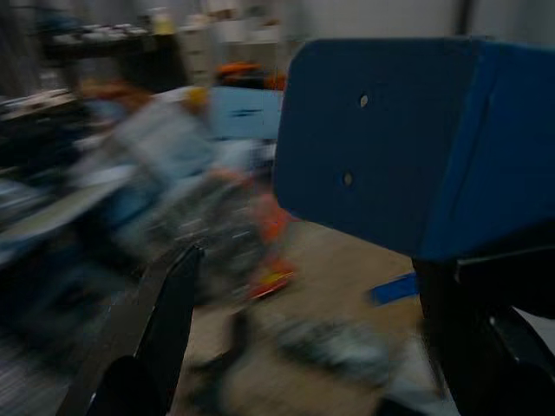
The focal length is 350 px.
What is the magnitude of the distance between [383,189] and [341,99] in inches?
0.80

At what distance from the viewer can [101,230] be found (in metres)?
0.33

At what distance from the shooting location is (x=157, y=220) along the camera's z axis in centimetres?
31.0

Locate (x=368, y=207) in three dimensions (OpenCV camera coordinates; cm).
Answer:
(1.8, 0.0, 7.3)

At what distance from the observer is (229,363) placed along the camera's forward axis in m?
0.22

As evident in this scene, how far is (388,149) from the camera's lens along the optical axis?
0.226 ft

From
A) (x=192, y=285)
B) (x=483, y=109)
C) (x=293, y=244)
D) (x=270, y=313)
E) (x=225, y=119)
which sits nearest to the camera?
(x=483, y=109)

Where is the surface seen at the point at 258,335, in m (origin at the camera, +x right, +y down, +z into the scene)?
(-0.016, 0.086, 0.235)

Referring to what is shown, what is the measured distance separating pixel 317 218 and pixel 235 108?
43.5 centimetres

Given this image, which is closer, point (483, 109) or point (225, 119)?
point (483, 109)

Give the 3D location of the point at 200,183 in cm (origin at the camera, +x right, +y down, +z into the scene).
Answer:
(-8.2, -2.3, 35.9)

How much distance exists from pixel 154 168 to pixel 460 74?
387 millimetres

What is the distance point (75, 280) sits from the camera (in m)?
0.26

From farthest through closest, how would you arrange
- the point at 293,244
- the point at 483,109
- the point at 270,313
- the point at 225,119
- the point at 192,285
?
the point at 225,119 > the point at 293,244 > the point at 270,313 > the point at 192,285 > the point at 483,109

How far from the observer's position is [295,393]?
0.20 meters

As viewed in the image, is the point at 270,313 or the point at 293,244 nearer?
the point at 270,313

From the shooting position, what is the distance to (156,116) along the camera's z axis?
0.45 meters

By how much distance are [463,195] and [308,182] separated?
32mm

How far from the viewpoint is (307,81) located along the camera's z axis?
7.7 centimetres

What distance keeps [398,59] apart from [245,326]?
21.5cm

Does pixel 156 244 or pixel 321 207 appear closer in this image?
pixel 321 207

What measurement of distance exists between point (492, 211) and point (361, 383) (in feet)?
0.56

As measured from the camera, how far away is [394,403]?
0.19 m
